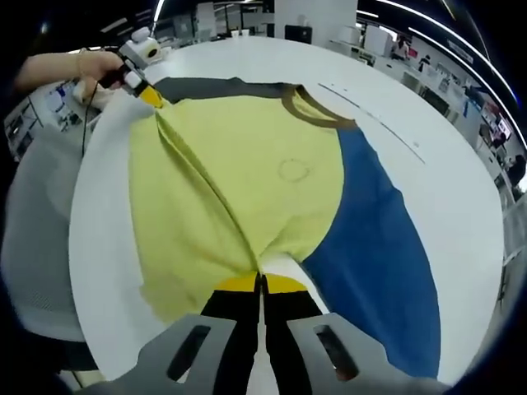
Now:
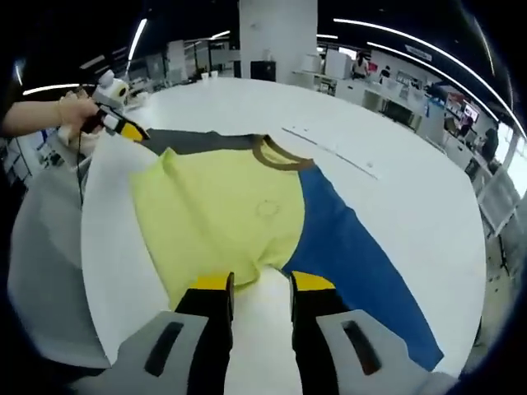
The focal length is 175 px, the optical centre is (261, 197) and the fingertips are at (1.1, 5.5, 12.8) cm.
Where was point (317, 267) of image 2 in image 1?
[347, 262]
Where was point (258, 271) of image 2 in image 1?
[266, 260]
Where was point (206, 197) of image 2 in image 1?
[214, 148]
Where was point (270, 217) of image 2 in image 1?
[296, 182]
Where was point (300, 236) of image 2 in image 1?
[334, 216]
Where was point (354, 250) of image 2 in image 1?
[394, 244]
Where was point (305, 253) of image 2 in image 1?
[335, 243]
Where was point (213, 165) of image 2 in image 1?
[231, 112]
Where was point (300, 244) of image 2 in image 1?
[333, 228]
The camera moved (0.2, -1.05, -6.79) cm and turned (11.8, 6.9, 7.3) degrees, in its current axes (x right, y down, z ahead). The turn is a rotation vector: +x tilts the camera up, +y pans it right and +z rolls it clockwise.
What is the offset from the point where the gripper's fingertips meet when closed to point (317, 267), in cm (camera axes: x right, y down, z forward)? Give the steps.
Match in image 1: (347, 262)
Lens distortion: too large to triangulate
Estimated depth ≈ 18.9 cm
Right of the camera ≈ 6.7 cm
Down from the camera ≈ 8.3 cm
From the fingertips = (right, down, depth) - fingertips = (6.7, 8.3, 18.9) - (1.1, 5.5, 12.8) = (5.6, 2.8, 6.1) cm
If I closed now, would that point be between the fingertips? no
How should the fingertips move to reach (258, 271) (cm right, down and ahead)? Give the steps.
Match in image 1: (266, 260)
Lens distortion: too large to triangulate
Estimated depth ≈ 18.8 cm
Right of the camera ≈ -0.2 cm
Down from the camera ≈ 8.6 cm
From the fingertips = (right, down, depth) - fingertips = (-0.2, 8.6, 18.8) - (1.1, 5.5, 12.8) = (-1.3, 3.1, 6.0) cm
If I closed now, would that point be between the fingertips? no
